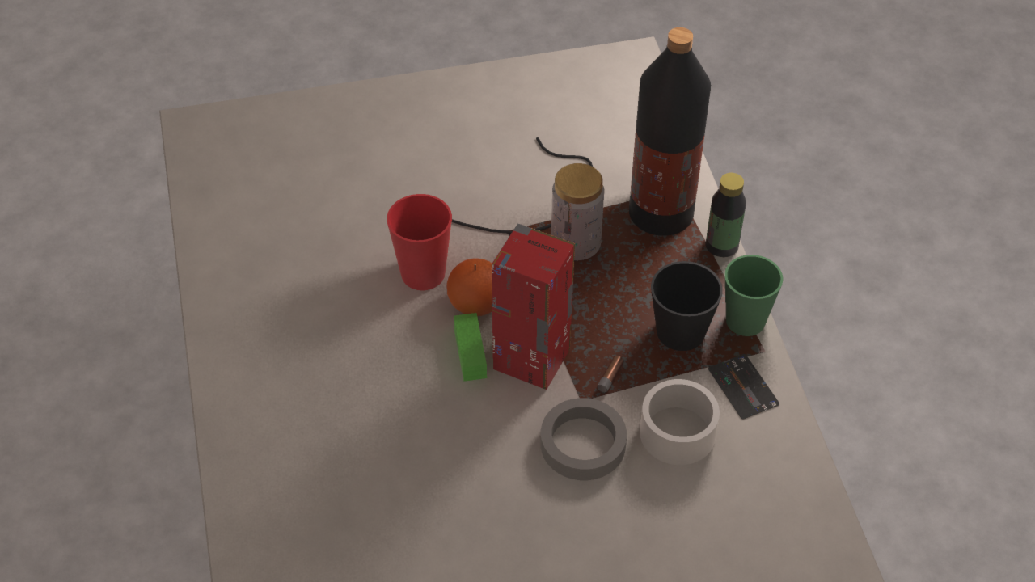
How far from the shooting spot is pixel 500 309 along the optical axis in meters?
1.821

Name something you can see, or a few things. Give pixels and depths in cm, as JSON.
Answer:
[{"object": "cup", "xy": [750, 293], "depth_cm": 196.6}]

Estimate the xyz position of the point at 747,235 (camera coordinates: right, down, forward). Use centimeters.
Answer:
(45.0, -10.8, 302.3)

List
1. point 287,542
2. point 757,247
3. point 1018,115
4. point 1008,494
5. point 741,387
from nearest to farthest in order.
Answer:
point 287,542
point 741,387
point 1008,494
point 757,247
point 1018,115

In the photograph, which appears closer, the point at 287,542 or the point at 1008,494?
the point at 287,542

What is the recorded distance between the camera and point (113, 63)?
3336 mm

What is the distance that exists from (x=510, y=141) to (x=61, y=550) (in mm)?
1062

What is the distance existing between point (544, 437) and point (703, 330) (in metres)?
0.247

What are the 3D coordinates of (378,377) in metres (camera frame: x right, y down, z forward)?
(-0.173, 0.108, 1.912)

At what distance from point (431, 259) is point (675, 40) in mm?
408

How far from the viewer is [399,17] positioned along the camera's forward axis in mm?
3435

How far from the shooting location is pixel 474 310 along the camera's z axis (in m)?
1.939

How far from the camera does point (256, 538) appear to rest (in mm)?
1766

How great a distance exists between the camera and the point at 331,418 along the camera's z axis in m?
1.873

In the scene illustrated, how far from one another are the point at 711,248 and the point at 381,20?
1595 millimetres

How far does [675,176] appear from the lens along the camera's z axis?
1976mm

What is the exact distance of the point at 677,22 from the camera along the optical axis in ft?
11.242

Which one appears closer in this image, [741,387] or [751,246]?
[741,387]
